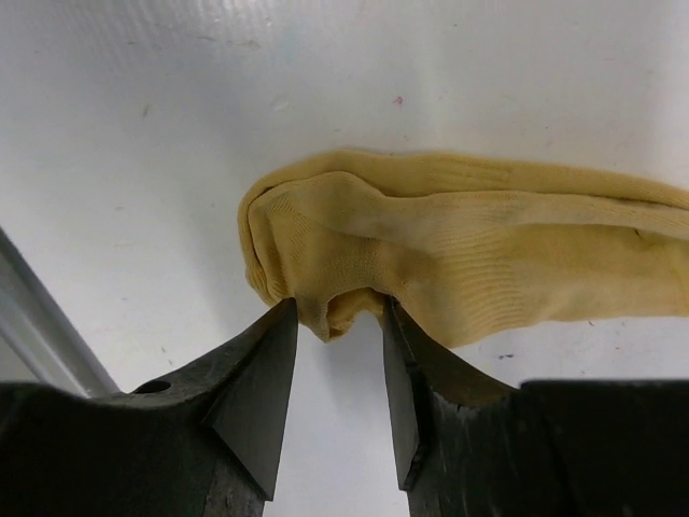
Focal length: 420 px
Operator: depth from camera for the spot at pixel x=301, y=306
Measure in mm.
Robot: It's 153 mm away.
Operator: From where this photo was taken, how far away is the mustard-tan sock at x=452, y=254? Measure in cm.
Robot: Roughly 14 cm from the viewpoint.
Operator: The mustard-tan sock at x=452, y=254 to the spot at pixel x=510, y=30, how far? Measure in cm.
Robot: They're about 7 cm apart.
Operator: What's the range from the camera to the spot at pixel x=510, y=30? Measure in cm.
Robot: The camera is 12 cm from the spot at pixel x=510, y=30.
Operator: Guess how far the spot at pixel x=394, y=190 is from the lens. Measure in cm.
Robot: It's roughly 13 cm from the lens.
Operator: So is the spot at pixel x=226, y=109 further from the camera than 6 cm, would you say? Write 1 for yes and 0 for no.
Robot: 1
